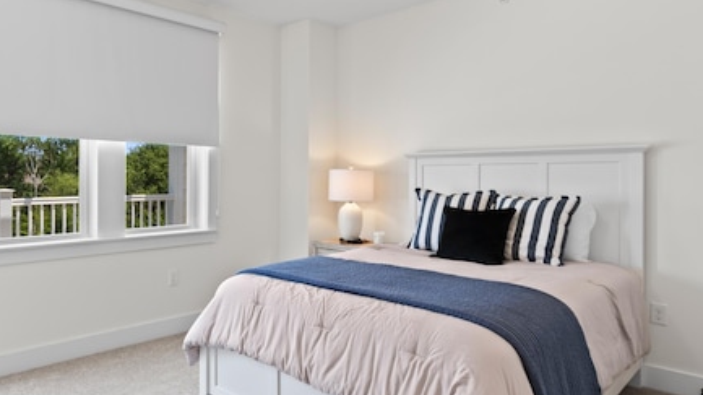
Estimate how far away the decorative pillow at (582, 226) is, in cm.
294.7
